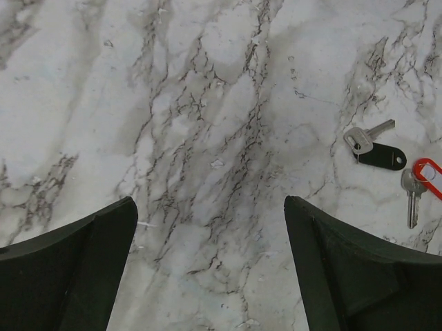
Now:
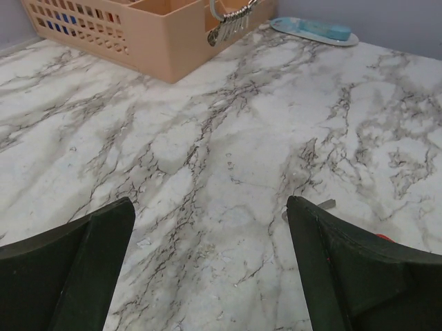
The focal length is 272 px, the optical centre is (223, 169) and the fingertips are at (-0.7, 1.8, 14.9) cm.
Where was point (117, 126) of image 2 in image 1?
[152, 7]
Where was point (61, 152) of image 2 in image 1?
[95, 47]
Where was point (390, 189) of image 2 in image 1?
out of view
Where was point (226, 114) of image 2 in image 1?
out of view
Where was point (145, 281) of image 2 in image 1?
[225, 199]
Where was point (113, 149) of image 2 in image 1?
[158, 46]
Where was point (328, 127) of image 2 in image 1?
[403, 20]
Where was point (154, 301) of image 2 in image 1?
[236, 215]
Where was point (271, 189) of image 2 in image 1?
[335, 106]
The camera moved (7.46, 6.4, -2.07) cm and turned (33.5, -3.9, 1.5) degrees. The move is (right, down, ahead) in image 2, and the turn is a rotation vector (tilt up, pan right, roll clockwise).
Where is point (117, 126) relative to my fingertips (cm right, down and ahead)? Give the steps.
Match in image 1: (152, 7)
Lens distortion: small
Without the rotation = (152, 7) rotated by (-33.5, 3.9, -1.5) degrees = (179, 184)
Shift in x = 179 - 117 = 62 px
Pixels from centre = 179 - 223 = -44 px
Depth = (focal length * move right - pixels from centre * move ahead) / shift = (272 * 7.46 - (-44) * (-2.07)) / 62 = (2029.12 - 91.08) / 62 = 1938.04 / 62 = 31.3 cm
Right of the camera ≈ -12.4 cm
Down from the camera ≈ -5.0 cm
From the fingertips = (right, down, depth) - fingertips = (-12.4, -5.0, 31.3) - (-0.7, 1.8, 14.9) = (-11.7, -6.8, 16.4) cm
Between the fingers? no
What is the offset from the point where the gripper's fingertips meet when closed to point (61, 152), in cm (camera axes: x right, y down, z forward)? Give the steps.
Match in image 1: (95, 47)
Lens distortion: small
Without the rotation = (95, 47) rotated by (-33.5, 3.9, -1.5) degrees = (125, 218)
Shift in y = 218 - 152 = 66 px
Pixels from centre = 218 - 169 = 49 px
Depth = (focal length * move down - pixels from centre * move ahead) / shift = (272 * 6.4 - 49 * (-2.07)) / 66 = (1740.8 - (-101.43)) / 66 = 1842.23 / 66 = 27.9 cm
Right of the camera ≈ -16.9 cm
Down from the camera ≈ -1.8 cm
From the fingertips = (right, down, depth) - fingertips = (-16.9, -1.8, 27.9) - (-0.7, 1.8, 14.9) = (-16.2, -3.6, 13.0) cm
Between the fingers? no
